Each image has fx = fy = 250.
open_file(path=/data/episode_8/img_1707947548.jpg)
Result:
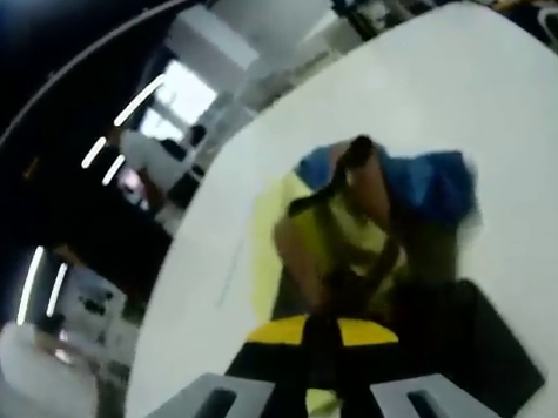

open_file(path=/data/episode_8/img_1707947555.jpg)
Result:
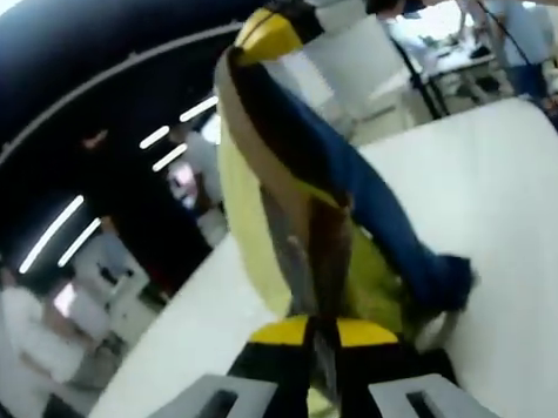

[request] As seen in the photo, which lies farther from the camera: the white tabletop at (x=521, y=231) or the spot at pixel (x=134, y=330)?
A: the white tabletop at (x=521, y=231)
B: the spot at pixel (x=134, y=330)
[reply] B
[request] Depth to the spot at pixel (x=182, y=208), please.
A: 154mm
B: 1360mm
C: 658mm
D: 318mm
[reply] B
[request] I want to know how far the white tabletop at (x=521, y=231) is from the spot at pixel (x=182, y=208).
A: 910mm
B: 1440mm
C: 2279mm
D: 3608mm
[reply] B
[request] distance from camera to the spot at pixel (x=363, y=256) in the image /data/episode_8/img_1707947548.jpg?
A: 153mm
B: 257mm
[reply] A
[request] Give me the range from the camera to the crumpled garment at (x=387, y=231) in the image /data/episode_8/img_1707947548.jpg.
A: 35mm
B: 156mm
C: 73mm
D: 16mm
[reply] B
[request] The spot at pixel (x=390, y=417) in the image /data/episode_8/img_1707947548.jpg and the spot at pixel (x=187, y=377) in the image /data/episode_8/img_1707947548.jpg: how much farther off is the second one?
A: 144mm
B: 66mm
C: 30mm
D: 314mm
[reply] D
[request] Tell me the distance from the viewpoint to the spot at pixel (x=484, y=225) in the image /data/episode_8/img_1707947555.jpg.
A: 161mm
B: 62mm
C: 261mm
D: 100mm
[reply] C
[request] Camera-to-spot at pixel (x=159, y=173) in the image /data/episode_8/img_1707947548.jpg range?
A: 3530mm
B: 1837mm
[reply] B
